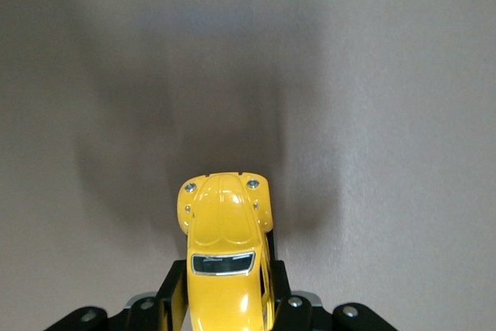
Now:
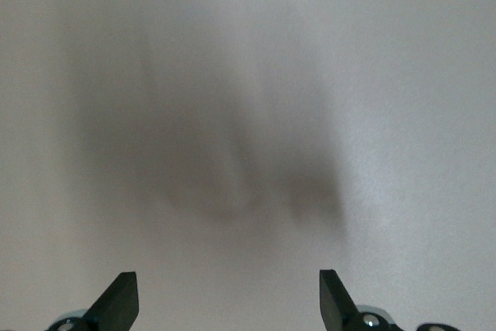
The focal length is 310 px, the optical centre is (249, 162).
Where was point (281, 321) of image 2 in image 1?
out of view
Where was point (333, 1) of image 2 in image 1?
[465, 327]
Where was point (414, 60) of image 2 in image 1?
out of view
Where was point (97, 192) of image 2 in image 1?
out of view
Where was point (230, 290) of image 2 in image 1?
out of view
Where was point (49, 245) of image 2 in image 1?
out of view
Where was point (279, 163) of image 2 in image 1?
out of view
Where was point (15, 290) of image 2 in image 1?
out of view
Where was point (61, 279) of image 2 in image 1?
out of view
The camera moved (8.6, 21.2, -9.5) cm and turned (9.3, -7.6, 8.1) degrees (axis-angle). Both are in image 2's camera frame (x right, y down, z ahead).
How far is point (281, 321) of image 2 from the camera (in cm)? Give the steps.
Match in image 1: out of view, so can't triangulate
Estimated depth ≈ 23.5 cm
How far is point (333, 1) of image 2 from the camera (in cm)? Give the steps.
Match in image 1: (465, 327)
Lens distortion: small
With the camera's turn undone = (465, 327) rotated by (-9.3, 7.6, -8.1) degrees = (594, 380)
Disparity in y = 380 - 1 = 379 px
Pixels from centre = 380 - 162 = 218 px
Depth = (focal length · move down - pixels from centre · move ahead) / disparity = (310 · 21.2 - 218 · (-9.5)) / 379 = (6572 - (-2071)) / 379 = 8643 / 379 = 22.8 cm
